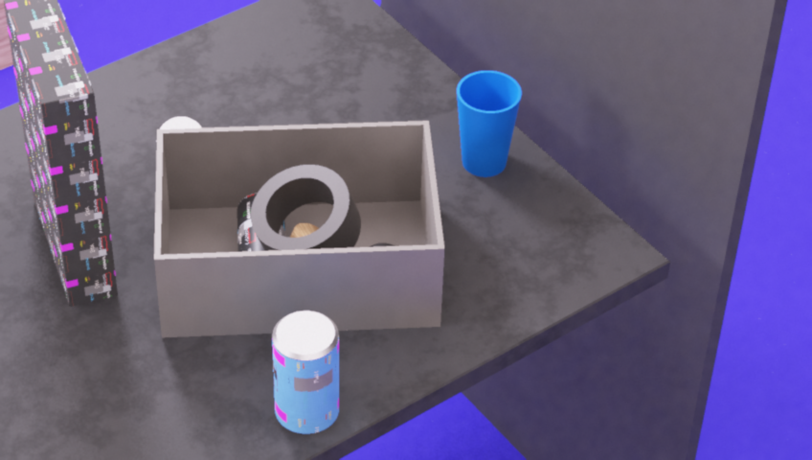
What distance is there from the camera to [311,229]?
2116 millimetres

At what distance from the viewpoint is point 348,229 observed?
2.075 m

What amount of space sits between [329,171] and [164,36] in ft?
5.056

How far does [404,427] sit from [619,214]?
0.668 metres

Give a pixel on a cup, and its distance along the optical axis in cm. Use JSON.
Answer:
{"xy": [486, 120], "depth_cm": 222.1}

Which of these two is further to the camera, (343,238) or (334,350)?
(343,238)

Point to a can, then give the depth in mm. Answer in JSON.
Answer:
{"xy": [305, 372], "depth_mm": 1944}

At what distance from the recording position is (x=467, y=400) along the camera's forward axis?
2975mm

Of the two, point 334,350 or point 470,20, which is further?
point 470,20

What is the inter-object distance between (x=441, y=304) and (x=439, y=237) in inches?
4.78

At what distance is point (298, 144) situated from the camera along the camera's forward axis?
2.185 metres

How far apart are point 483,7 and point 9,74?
1.295 m

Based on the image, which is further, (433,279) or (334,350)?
(433,279)

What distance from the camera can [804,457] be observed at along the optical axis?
2.911 metres

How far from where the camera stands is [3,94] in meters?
3.448

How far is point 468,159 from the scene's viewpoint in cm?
228.5

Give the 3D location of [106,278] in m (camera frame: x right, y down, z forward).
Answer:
(-0.324, 0.052, 2.124)

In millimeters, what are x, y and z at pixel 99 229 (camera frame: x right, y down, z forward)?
(-324, -1, 2071)

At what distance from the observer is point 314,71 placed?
2.424m
